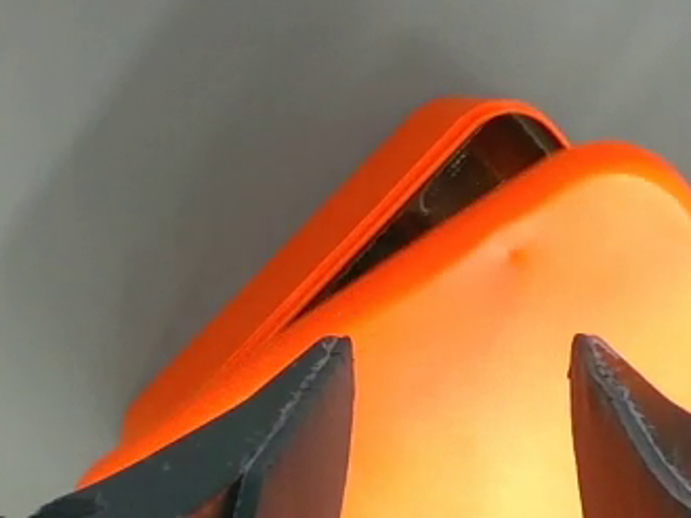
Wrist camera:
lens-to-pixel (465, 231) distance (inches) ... 6.9
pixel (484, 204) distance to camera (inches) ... 7.0
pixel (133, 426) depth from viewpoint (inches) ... 11.3
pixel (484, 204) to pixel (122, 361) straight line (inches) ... 6.6
